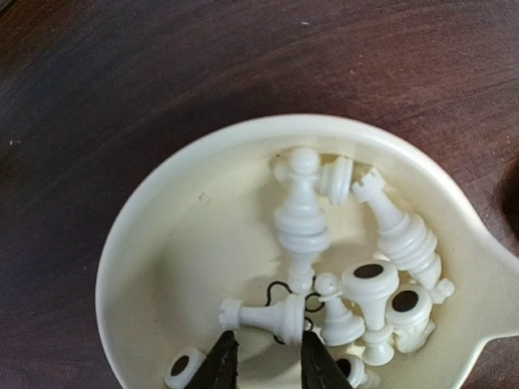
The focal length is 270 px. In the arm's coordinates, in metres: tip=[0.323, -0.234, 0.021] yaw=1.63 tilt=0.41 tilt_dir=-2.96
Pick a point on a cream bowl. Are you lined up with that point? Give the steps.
Cream bowl: pixel (191, 243)
Where the gripper would land: (269, 343)
Error right in the picture ≈ -0.028 m
Error up in the picture ≈ 0.039 m
Picture right, in the arm's axes = (cos(yaw), sin(yaw)) = (cos(1.63), sin(1.63)) = (-0.059, 0.998)
Picture up, in the arm's axes = (-sin(yaw), cos(yaw)) = (-0.998, -0.059)
Move = error right × picture right + error up × picture up = -0.028 × (-0.059, 0.998) + 0.039 × (-0.998, -0.059) = (-0.037, -0.030) m
Target = tip + move = (0.323, -0.234) + (-0.037, -0.030) = (0.286, -0.264) m
Distance to move = √((-0.037)² + (-0.030)²) = 0.048 m
Lined up (within 0.02 m)? 0.048 ≥ 0.02, so no
